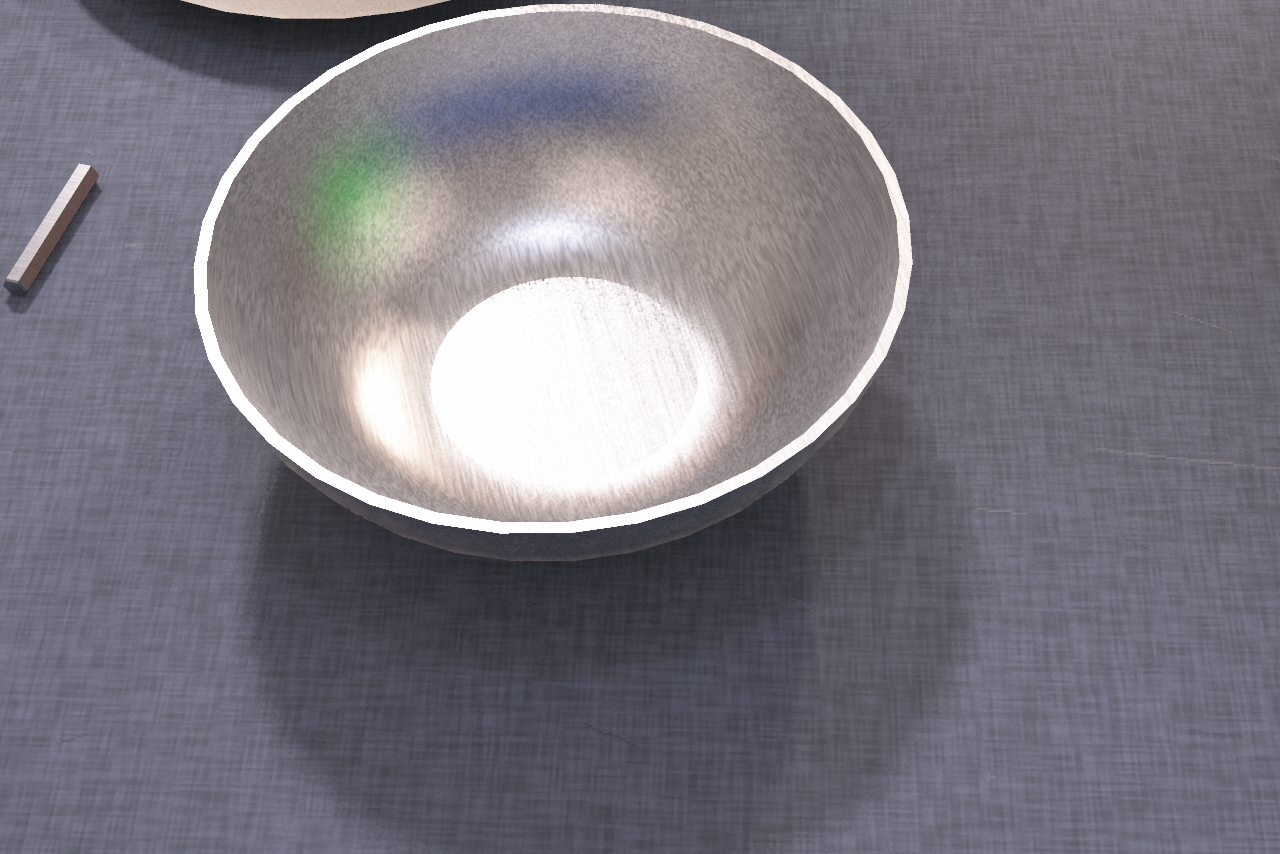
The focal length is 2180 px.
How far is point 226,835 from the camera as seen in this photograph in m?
0.489

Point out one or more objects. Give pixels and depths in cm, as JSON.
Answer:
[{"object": "bowl", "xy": [553, 279], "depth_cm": 58.4}]

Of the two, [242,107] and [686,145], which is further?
[242,107]

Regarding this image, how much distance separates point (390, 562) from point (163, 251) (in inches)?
4.99

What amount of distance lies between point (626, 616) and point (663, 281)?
0.104 m

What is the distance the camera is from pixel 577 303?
578mm

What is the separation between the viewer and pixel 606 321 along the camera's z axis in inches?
22.60

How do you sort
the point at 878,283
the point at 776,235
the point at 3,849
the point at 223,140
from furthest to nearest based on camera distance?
the point at 223,140, the point at 776,235, the point at 878,283, the point at 3,849

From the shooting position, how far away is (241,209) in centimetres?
54.3

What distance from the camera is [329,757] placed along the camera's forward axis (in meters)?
0.500

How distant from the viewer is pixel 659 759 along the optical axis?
1.631ft

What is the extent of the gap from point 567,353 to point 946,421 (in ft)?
0.326

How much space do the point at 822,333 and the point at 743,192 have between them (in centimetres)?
5.2

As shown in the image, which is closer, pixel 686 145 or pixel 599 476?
pixel 599 476

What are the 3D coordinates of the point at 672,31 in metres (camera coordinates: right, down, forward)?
(0.009, -0.104, 0.572)

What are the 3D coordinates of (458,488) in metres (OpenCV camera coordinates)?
(-0.045, 0.015, 0.540)

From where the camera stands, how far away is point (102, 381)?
57.2 centimetres

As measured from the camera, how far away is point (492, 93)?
23.02 inches
